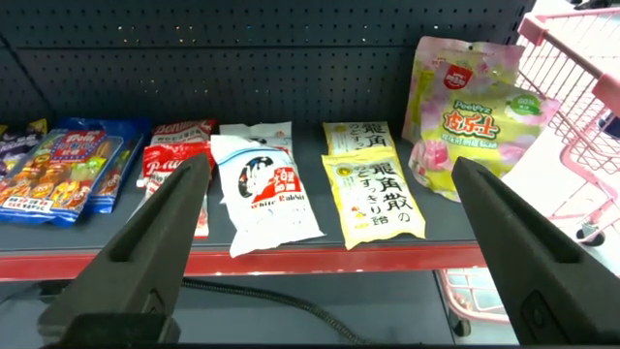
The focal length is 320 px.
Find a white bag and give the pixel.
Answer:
(262,189)

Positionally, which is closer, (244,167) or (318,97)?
(244,167)

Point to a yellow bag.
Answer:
(373, 194)

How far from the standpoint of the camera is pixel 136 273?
0.075m

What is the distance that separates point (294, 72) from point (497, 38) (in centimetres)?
33.7

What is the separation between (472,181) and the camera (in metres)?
0.116

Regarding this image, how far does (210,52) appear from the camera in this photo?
52.1 centimetres

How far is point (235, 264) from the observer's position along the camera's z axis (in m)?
0.440

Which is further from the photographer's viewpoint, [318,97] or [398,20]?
[318,97]

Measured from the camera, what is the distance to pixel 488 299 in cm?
74.0

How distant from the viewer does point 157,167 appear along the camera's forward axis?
50.5 cm

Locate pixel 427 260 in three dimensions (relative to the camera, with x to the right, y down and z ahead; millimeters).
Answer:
(173, 116, 462)

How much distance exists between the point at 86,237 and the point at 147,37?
318mm

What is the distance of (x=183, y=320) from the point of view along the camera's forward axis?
71.2 centimetres

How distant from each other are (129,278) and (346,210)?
1.343 feet

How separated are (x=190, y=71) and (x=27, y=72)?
28.1cm

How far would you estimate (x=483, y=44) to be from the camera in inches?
19.23

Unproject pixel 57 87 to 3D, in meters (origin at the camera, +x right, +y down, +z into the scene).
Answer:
(-0.446, -0.165, 0.563)

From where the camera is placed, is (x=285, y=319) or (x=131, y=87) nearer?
(x=131, y=87)
